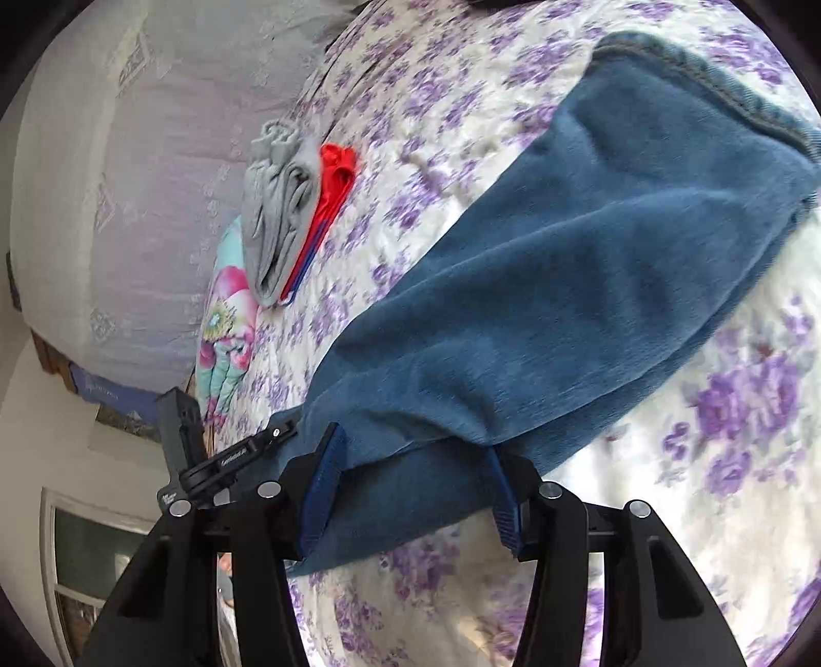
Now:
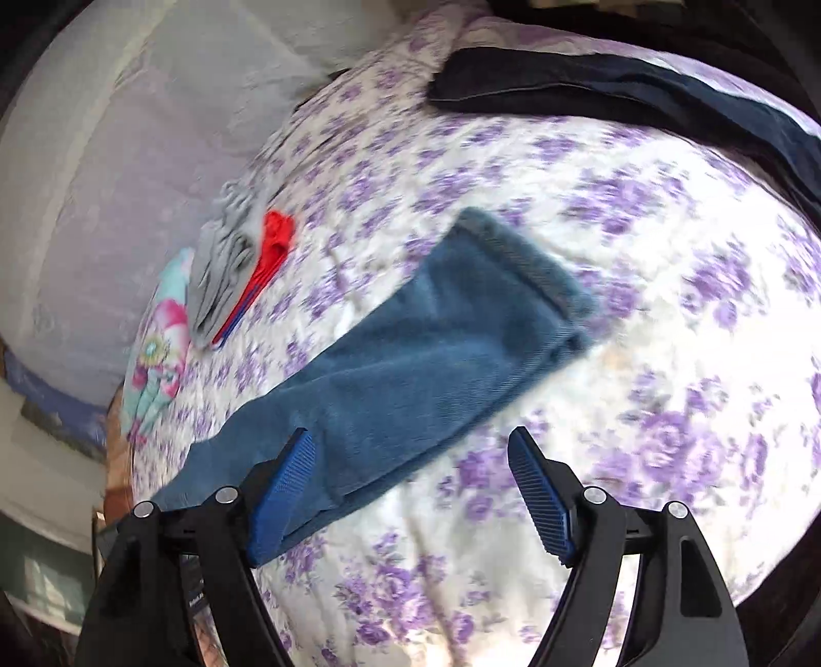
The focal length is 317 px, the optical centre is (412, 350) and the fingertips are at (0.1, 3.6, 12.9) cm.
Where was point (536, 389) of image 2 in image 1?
[782, 264]
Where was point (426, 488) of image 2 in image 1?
[643, 450]
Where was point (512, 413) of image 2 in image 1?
[765, 303]
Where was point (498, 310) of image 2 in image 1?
[696, 149]
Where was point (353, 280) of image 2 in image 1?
[451, 174]
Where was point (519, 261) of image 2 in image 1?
[710, 86]
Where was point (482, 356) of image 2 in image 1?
[697, 207]
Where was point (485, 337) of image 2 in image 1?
[688, 188]
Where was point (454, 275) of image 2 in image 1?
[615, 112]
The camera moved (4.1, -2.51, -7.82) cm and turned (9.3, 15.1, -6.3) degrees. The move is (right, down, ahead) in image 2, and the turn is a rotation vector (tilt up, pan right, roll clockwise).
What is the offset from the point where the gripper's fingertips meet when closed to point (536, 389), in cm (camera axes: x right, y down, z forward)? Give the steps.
In image 1: (782, 264)
Lens distortion: too large to triangulate
Depth: about 15.3 cm
Right of the camera: about 6.4 cm
Down from the camera: about 2.0 cm
From the fingertips = (right, down, depth) - fingertips = (6.4, 2.0, 15.3) - (0.1, 3.6, 12.9) = (6.3, -1.6, 2.4) cm
Is that point where the fingertips would close? no
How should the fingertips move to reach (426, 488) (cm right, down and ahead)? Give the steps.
In image 1: (643, 450)
Lens distortion: too large to triangulate
Depth: about 16.6 cm
Right of the camera: about 0.8 cm
Down from the camera: about 7.8 cm
From the fingertips = (right, down, depth) - fingertips = (0.8, 7.8, 16.6) - (0.1, 3.6, 12.9) = (0.7, 4.2, 3.7) cm
Is that point where the fingertips would close? no
